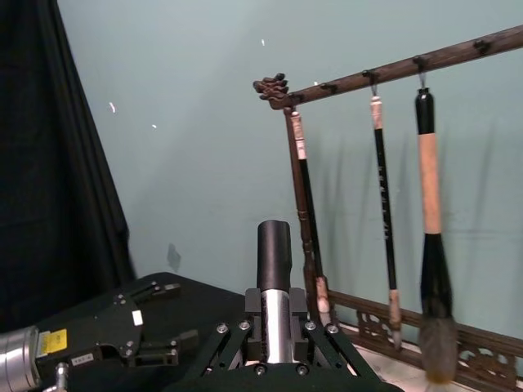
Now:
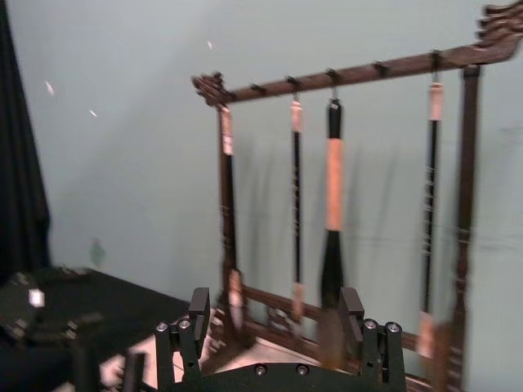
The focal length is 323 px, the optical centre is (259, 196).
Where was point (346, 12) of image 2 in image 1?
out of view
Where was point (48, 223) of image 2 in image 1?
[127, 234]
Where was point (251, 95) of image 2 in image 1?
[320, 94]
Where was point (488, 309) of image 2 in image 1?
out of view
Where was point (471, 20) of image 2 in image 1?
out of view
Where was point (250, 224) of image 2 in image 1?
[324, 221]
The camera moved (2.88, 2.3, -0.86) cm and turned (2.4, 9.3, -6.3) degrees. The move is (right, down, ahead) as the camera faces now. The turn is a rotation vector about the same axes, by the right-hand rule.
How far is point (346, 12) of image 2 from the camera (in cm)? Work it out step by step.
In image 1: out of view, so can't triangulate
Estimated depth: about 39.7 cm
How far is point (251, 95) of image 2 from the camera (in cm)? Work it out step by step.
In image 1: (320, 94)
Lens distortion: small
Without the rotation = (320, 94) rotated by (-2.4, -9.3, 6.3) degrees = (276, 115)
Parallax in x = 276 - 251 = 25 px
Pixels from centre = 276 - 259 = 17 px
Depth = (focal length * move right - pixels from centre * move ahead) / parallax = (323 * 2.88 - 17 * (-0.86)) / 25 = (930.24 - (-14.62)) / 25 = 944.86 / 25 = 37.8 cm
